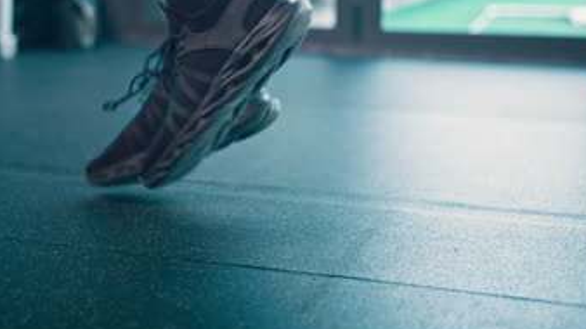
What is the length of the shoe sole at pixel (233, 90) at its widest or tallest, whichever is longer?
about 26 cm
